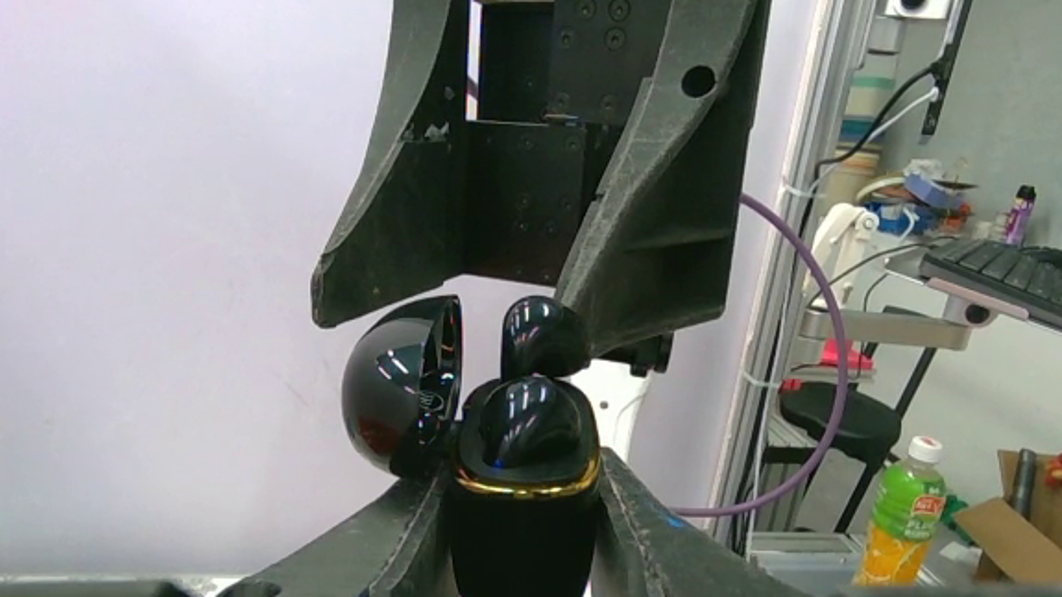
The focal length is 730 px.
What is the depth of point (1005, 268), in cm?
69.3
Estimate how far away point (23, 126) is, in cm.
63.0
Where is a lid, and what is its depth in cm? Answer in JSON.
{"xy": [922, 448], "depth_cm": 73.8}
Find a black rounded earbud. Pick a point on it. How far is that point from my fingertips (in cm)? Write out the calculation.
Where the fingertips would meet: at (525, 458), depth ≈ 14.9 cm
Black rounded earbud: at (401, 383), depth ≈ 11.7 cm
Forward = object depth - fingertip depth = 11.7 - 14.9 = -3.2 cm
Right of the fingertips ≈ -2.0 cm
Down from the fingertips ≈ -1.6 cm
Straight-line distance = √(forward² + right² + down²) = √((-3.2)² + (-2.0)² + (-1.6)²) = 4.1 cm
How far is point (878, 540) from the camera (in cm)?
76.5
